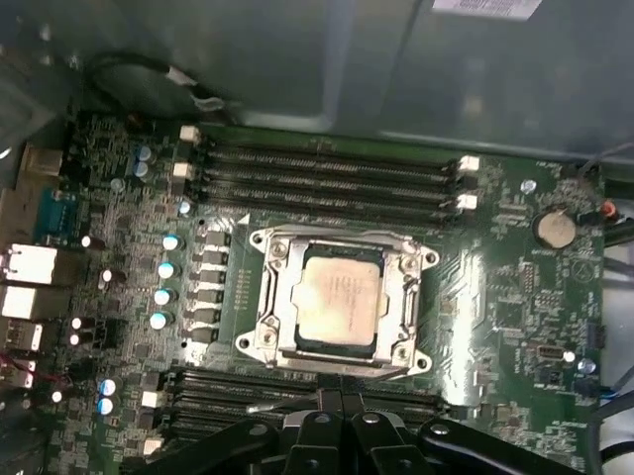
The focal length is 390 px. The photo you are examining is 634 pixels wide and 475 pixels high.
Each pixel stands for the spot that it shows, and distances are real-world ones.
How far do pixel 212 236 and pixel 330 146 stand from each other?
83 mm

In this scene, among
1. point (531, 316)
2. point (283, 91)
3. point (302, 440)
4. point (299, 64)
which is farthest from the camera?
point (531, 316)

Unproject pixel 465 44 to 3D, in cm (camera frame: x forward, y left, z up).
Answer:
(13.8, -5.3, 7.0)

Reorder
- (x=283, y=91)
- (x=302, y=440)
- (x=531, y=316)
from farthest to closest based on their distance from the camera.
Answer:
1. (x=531, y=316)
2. (x=283, y=91)
3. (x=302, y=440)

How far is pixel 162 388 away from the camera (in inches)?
7.62

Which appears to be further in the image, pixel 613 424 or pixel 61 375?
pixel 613 424

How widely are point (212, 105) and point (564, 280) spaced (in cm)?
21.5

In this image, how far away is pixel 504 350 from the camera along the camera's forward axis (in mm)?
211

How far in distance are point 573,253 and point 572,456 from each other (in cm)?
10.8

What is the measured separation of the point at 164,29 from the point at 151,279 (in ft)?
0.412

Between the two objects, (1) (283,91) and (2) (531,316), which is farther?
(2) (531,316)

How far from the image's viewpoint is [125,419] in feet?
0.672

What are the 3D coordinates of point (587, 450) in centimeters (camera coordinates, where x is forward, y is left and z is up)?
(20.3, -14.2, -10.9)

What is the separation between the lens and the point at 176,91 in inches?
7.78

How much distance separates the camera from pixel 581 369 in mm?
209

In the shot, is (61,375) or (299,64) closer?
(299,64)

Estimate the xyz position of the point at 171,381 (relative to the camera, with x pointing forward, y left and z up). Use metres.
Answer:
(0.199, 0.074, -0.071)

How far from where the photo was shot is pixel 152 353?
0.210 metres

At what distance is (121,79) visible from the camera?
0.187m

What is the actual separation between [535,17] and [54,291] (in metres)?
0.236

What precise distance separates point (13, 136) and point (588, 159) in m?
0.288

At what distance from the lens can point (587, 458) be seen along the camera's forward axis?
203 millimetres

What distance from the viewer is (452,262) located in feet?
0.711
